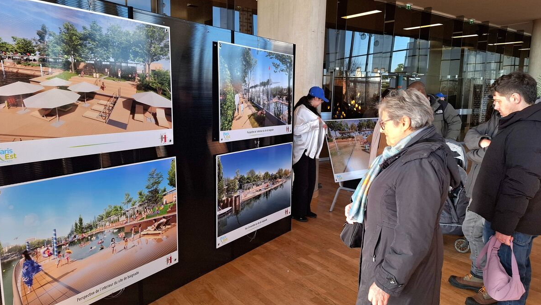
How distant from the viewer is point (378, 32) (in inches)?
350

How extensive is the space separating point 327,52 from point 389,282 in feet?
23.1

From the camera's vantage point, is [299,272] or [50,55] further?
[299,272]

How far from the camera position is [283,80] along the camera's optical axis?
3856mm

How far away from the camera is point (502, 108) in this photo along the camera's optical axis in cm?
240

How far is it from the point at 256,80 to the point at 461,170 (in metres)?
2.46

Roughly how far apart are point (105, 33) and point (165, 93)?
1.90 ft

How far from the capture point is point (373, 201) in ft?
5.58

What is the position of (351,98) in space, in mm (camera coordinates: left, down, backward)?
(-1991, -1333, -8604)

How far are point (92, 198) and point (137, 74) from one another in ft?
2.91

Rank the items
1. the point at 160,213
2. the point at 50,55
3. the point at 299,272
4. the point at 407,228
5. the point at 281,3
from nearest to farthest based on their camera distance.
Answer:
the point at 407,228
the point at 50,55
the point at 160,213
the point at 299,272
the point at 281,3

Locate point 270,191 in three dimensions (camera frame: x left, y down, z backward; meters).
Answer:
(-0.01, 0.43, -3.88)

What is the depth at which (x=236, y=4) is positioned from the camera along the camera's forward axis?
6.06 m

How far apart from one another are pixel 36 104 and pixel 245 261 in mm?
2380

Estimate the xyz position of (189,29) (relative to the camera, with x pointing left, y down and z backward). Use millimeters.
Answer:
(647, -979, -2780)

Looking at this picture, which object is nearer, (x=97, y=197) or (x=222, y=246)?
(x=97, y=197)

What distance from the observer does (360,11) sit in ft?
27.7

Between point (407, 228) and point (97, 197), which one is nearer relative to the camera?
point (407, 228)

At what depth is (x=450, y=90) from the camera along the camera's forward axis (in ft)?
37.9

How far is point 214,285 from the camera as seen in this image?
3.09m

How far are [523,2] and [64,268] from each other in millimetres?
12267

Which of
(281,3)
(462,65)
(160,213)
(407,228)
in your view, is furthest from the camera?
(462,65)

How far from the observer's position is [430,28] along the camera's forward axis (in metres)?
10.5
